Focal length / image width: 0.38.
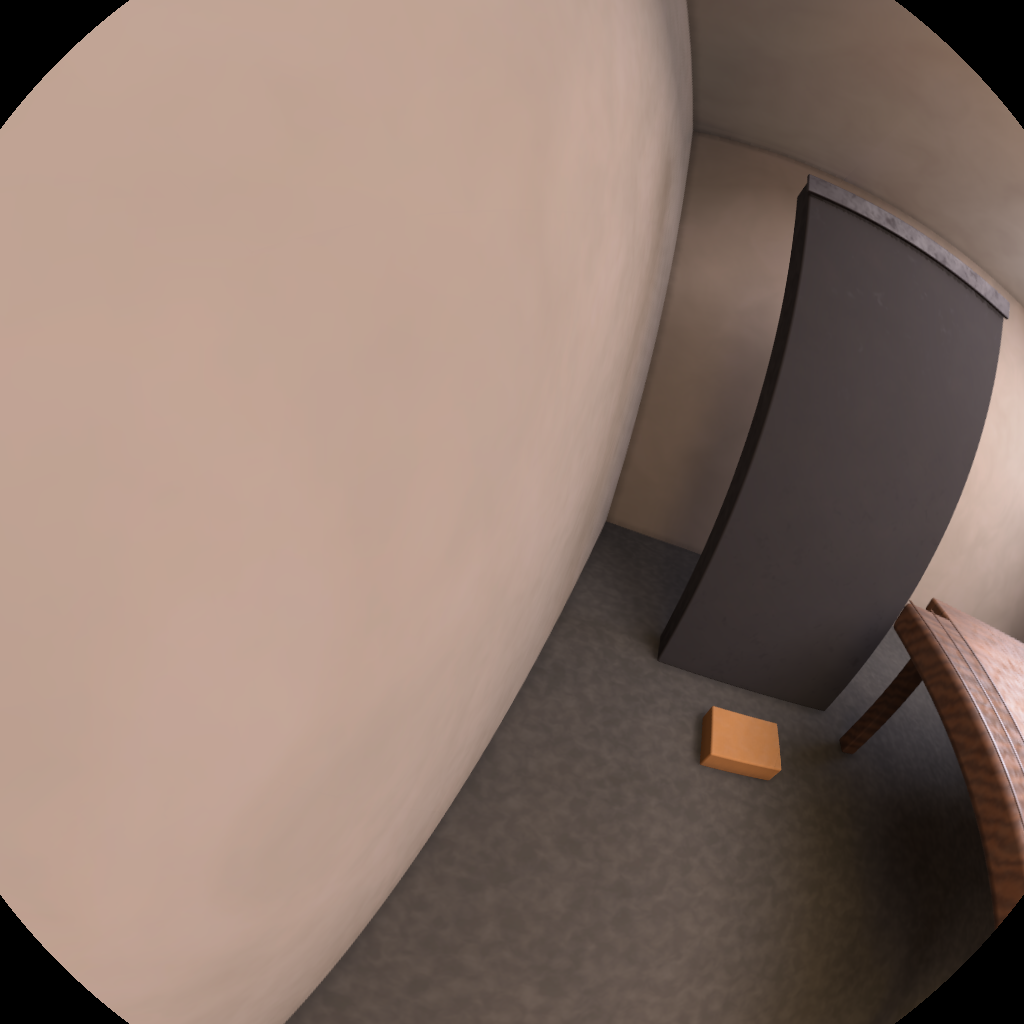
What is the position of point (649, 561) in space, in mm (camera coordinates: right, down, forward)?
(798, 287, 2128)

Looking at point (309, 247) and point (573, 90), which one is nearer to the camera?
point (309, 247)

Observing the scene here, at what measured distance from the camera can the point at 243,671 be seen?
5.19 inches

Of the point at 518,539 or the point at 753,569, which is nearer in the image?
the point at 518,539

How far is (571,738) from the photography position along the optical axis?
1048 mm

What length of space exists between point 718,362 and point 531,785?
221.2cm

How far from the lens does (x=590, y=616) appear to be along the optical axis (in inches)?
63.44

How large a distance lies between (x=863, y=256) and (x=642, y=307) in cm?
78.5

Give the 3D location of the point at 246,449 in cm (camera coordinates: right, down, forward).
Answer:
(-9.3, -2.2, 11.1)

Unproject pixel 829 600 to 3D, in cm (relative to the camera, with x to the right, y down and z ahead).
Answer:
(114.4, 31.9, 103.2)

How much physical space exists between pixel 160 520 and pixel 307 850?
1.037 feet

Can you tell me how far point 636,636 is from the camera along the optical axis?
1532 mm

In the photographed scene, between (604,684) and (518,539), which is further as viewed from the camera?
(604,684)

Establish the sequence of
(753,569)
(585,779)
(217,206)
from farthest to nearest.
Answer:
(753,569), (585,779), (217,206)

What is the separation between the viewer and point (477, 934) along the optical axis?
47.9 cm

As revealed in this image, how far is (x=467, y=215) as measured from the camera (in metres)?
0.168

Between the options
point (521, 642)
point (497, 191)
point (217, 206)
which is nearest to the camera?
point (217, 206)

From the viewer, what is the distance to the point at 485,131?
5.56 inches

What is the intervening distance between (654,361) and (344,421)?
7.375 feet

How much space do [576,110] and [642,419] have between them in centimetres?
211.6

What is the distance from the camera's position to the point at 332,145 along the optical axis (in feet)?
0.267

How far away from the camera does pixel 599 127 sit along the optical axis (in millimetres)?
263

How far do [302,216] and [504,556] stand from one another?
0.413 m
